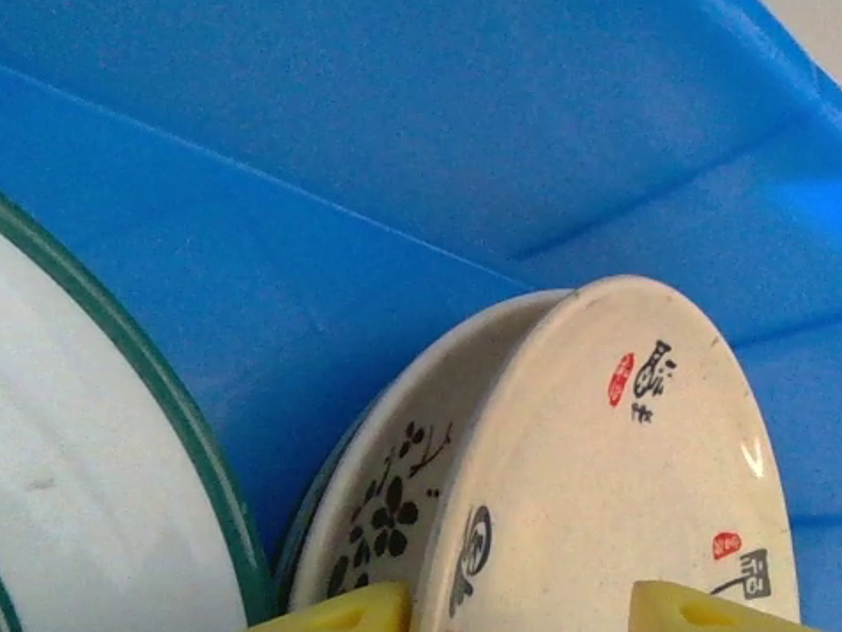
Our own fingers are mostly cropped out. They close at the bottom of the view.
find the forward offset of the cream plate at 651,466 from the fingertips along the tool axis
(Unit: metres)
0.059 m
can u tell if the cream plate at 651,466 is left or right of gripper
right
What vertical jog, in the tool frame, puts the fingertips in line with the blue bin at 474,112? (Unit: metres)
up 0.057 m
